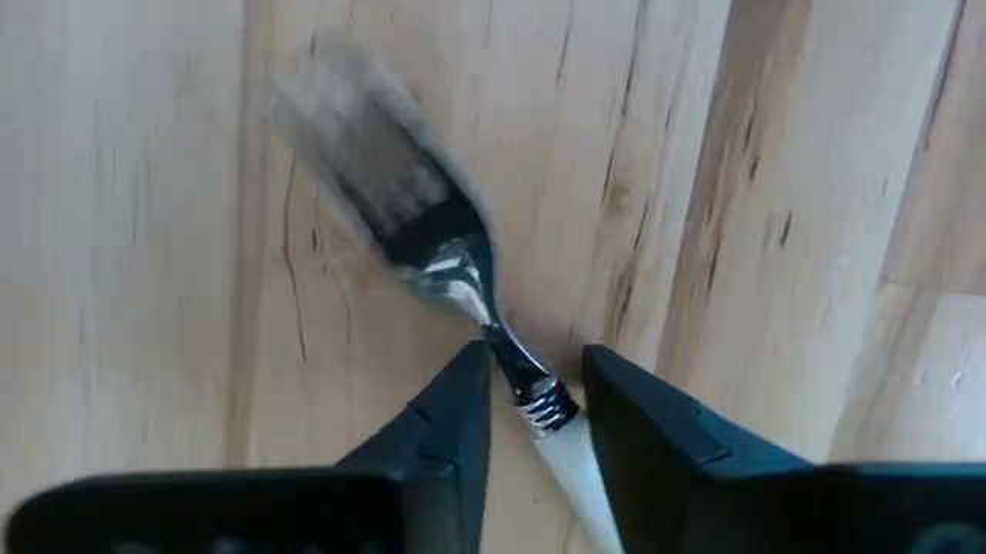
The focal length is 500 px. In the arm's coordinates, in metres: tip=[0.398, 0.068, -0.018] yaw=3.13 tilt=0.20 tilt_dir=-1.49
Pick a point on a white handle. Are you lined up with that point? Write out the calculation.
White handle: pixel (566, 451)
Going straight down, the gripper lands at: (550, 362)
Offset right in the image ≈ 0.002 m
Offset up in the image ≈ -0.011 m
Image right, in the arm's axes = (cos(yaw), sin(yaw)) = (cos(3.13), sin(3.13)) = (-1.000, 0.012)
Image up, in the arm's axes = (-sin(yaw), cos(yaw)) = (-0.012, -1.000)
Move = offset right × image right + offset up × image up = 0.002 × (-1.000, 0.012) + (-0.011) × (-0.012, -1.000) = (-0.002, 0.011) m
Goal = tip + move = (0.398, 0.068) + (-0.002, 0.011) = (0.396, 0.079) m
Distance to move = √((-0.002)² + 0.011²) = 0.011 m
Lined up (within 0.02 m)? 0.011 < 0.02, so yes
